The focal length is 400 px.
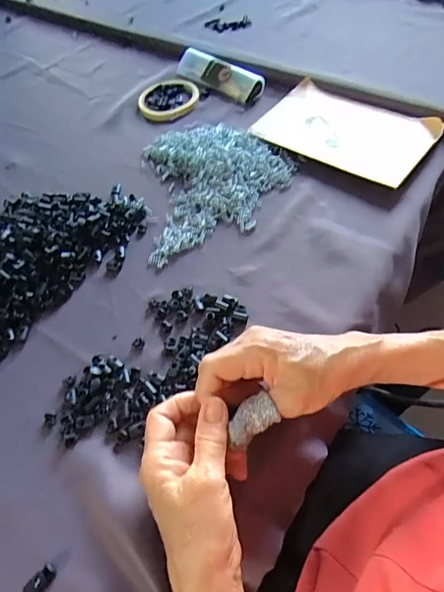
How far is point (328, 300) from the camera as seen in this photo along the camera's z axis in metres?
0.398

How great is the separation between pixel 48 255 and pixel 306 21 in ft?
2.137

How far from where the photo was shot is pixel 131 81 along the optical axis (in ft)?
2.249

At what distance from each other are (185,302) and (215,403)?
0.144 metres

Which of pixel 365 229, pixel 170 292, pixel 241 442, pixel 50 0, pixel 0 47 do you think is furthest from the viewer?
pixel 50 0

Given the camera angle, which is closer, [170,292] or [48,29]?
[170,292]

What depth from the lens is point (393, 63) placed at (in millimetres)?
702

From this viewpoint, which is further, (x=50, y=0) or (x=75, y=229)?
(x=50, y=0)

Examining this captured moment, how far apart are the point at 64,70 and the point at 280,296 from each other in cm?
61.6

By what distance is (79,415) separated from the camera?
331mm

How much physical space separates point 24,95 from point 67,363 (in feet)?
1.769

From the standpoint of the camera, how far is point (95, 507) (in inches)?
11.61

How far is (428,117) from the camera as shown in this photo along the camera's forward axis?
0.522 m

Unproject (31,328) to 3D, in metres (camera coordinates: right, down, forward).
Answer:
(-0.184, 0.032, 0.389)

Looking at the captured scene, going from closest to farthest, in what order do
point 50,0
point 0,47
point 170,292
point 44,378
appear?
point 44,378
point 170,292
point 0,47
point 50,0

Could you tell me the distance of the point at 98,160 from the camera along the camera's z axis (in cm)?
56.2

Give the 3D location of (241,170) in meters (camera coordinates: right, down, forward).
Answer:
(0.023, -0.152, 0.492)

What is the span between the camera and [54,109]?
2.114 feet

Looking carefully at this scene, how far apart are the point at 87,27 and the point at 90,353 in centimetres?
73.3

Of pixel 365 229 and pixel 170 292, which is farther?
pixel 365 229

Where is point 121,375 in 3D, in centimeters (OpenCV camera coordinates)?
(-8.7, 6.9, 35.1)

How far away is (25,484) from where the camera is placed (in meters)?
0.308

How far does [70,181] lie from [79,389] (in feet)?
1.027
